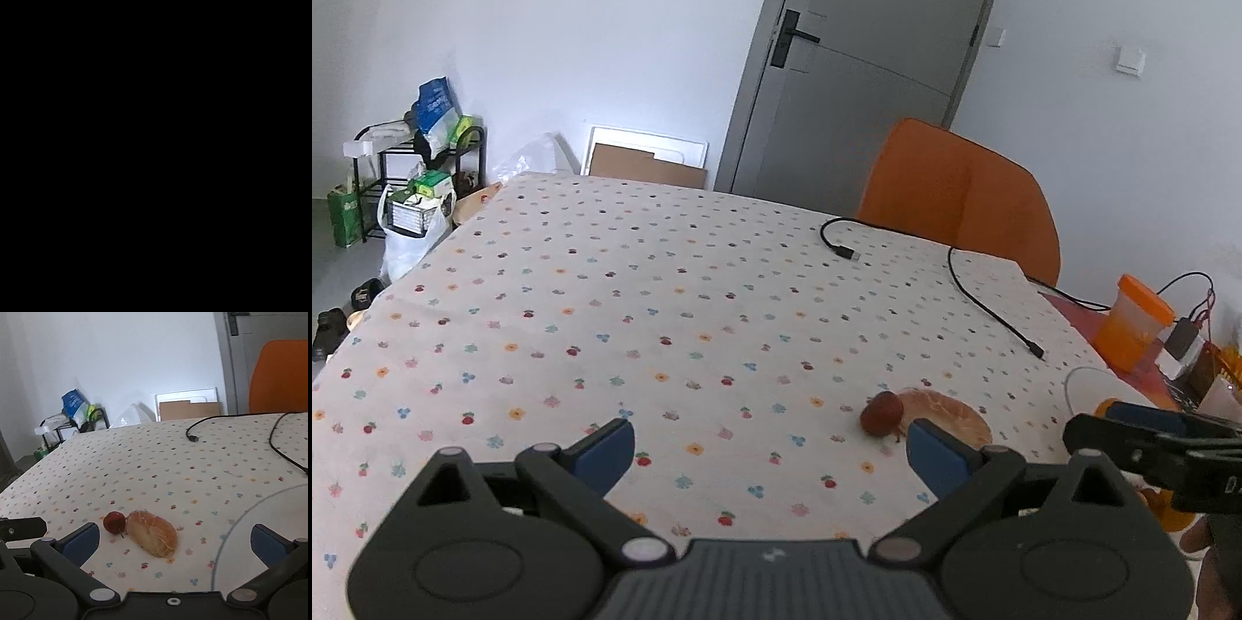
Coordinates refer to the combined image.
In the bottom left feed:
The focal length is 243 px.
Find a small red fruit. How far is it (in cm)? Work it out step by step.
Pixel: (114, 522)
Edge pixels: (102, 522), (126, 523)
Size in the image = √((126 − 102)² + (523 − 522)²) = 24 px
Real size ≈ 2.7 cm
Distance from the camera = focal length × real size ÷ size in the image = 243 × 2.7 ÷ 24 = 27.3 cm
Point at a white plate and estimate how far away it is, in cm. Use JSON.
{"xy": [290, 500], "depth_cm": 21.4}
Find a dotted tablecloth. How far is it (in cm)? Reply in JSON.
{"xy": [167, 461], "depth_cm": 40.1}
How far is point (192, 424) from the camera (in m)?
0.502
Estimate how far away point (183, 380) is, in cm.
171.3
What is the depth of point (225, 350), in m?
1.509
